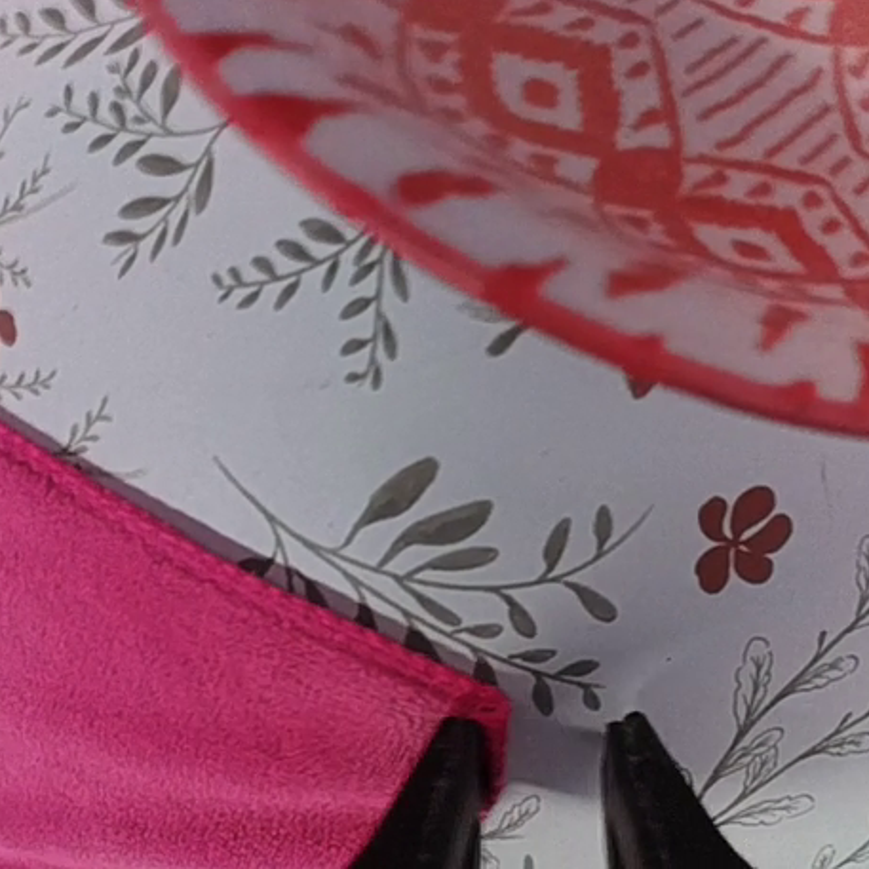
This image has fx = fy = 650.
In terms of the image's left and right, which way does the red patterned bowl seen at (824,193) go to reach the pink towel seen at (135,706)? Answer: Left.
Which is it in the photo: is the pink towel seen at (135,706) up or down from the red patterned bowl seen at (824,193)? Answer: Down.
